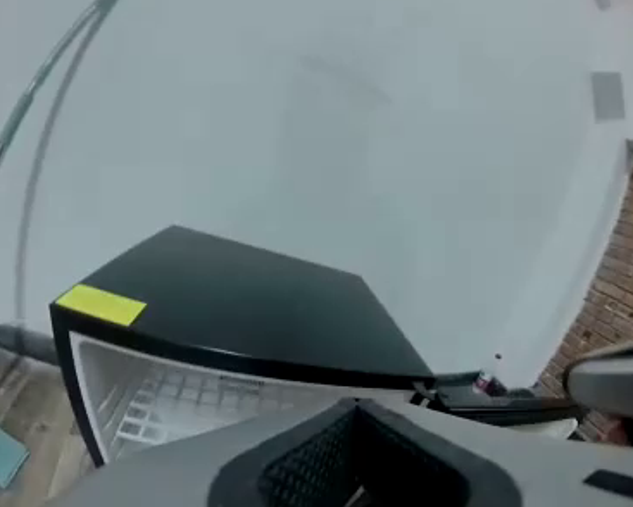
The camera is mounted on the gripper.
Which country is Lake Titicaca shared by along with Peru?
Lake Titicaca is shared by Peru and Bolivia.
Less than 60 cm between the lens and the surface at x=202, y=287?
Yes.
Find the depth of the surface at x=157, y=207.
51.0 cm.
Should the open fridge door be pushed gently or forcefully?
Gently
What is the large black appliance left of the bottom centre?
Fridge
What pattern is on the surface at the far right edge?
Brick
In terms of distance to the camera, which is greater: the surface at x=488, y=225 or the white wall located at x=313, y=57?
The surface at x=488, y=225.
